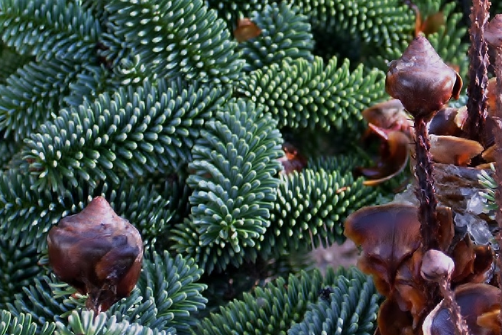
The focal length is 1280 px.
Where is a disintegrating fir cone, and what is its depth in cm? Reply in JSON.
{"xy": [96, 254], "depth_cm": 39.8}
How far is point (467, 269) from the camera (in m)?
0.416
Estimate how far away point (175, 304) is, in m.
0.477
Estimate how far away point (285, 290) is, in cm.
51.2
